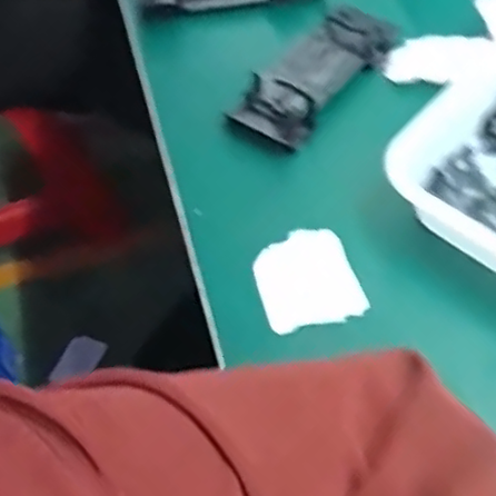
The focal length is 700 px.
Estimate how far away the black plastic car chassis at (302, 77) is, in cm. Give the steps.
Endpoints: (371, 15), (255, 134)
Real span ≈ 15.3 cm
Span in pixels = sqrt((371 - 255)^2 + (134 - 15)^2) = 166 px
Depth = focal length * real span / span in pixels = 700 * 15.3 / 166 = 64.5 cm
